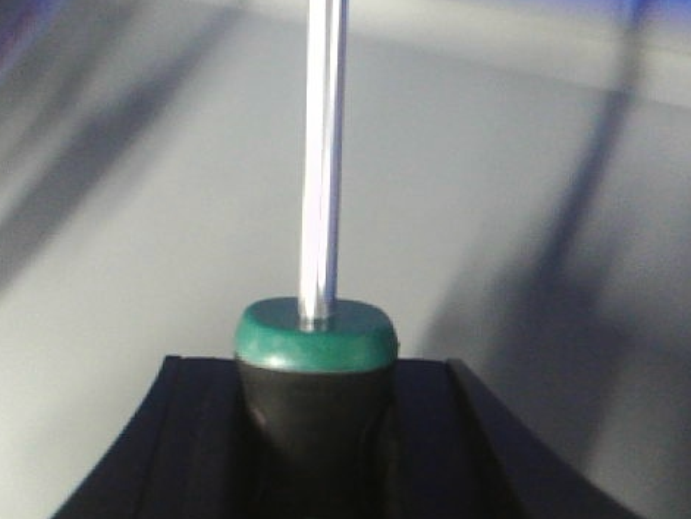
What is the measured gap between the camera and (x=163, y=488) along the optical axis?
8.0 centimetres

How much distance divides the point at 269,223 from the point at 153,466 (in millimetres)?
144

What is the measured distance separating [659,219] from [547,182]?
0.03m

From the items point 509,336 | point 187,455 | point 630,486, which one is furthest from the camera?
point 509,336

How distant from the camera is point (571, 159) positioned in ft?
0.66

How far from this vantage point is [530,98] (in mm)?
213

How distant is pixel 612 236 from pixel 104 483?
147mm

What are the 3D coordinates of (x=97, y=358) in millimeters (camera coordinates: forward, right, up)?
(223, -76, -30)

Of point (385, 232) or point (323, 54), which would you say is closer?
point (323, 54)

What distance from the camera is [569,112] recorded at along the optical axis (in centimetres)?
20.7

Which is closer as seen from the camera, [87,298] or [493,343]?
[493,343]

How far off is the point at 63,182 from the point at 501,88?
0.15 metres

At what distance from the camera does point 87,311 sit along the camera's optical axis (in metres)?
0.23

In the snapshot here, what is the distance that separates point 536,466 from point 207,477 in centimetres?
3.6

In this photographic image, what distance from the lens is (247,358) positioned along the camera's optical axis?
99mm

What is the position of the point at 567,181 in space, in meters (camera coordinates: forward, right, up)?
(0.199, 0.060, 0.021)

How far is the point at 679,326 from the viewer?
0.577 ft

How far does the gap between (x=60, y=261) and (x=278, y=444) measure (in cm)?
17.2

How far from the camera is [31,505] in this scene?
210 mm

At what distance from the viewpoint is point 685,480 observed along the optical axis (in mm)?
164

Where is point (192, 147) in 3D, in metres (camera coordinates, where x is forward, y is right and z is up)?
(0.246, -0.052, 0.038)

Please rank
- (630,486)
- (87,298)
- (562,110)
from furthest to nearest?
(87,298) → (562,110) → (630,486)

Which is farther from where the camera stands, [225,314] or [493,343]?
[225,314]
